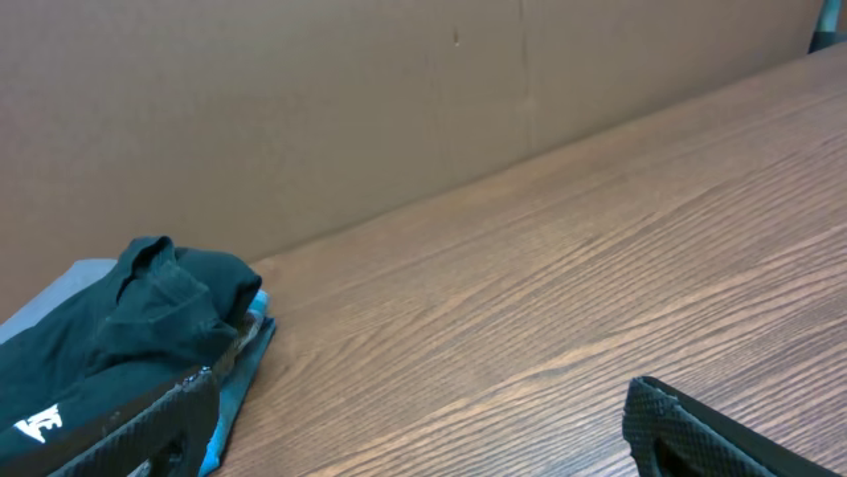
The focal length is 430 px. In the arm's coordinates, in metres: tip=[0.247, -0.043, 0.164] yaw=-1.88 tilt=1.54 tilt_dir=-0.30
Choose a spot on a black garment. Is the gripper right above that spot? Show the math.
Black garment: at (146, 325)
Going straight down, the gripper lands: below the picture
Error right in the picture ≈ -0.217 m
Error up in the picture ≈ 0.165 m
Picture right, in the arm's axes = (cos(yaw), sin(yaw)) = (cos(-1.88), sin(-1.88)) = (-0.304, -0.953)
Picture up, in the arm's axes = (-sin(yaw), cos(yaw)) = (0.953, -0.304)
Move = error right × picture right + error up × picture up = -0.217 × (-0.304, -0.953) + 0.165 × (0.953, -0.304) = (0.223, 0.157) m
Goal = tip + move = (0.247, -0.043) + (0.223, 0.157) = (0.470, 0.114) m
Length of the move = √(0.223² + 0.157²) = 0.273 m
Lined up (within 0.02 m)? 0.273 ≥ 0.02, so no
